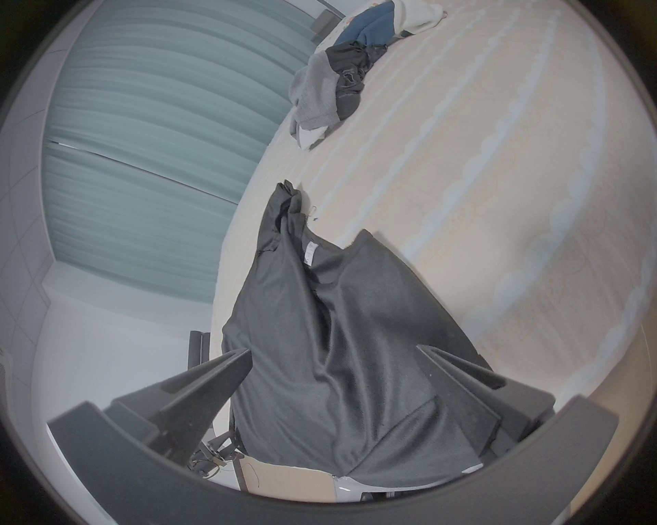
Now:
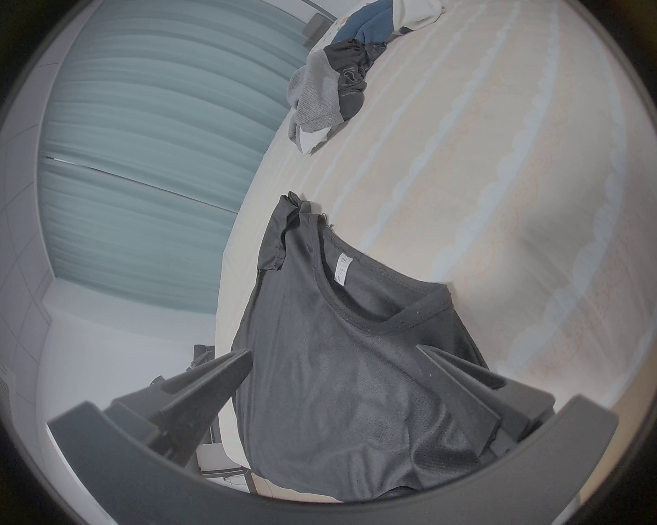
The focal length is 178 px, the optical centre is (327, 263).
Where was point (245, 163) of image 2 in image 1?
[248, 153]
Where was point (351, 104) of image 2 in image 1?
[348, 105]
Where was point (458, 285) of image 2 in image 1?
[419, 268]
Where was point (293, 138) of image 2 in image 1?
[293, 134]
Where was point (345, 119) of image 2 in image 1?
[341, 119]
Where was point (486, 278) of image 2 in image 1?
[443, 262]
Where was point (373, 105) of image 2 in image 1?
[367, 106]
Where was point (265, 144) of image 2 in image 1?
[268, 136]
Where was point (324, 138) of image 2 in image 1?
[322, 136]
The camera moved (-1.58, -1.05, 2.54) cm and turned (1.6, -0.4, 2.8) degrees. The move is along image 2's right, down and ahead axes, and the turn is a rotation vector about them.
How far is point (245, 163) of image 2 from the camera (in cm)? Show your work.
Same point in image 1: (248, 153)
Lens distortion: too large to triangulate
Depth ≈ 123.8 cm
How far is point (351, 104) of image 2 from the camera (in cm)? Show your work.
Same point in image 1: (348, 105)
Lens distortion: too large to triangulate
Depth ≈ 24.4 cm
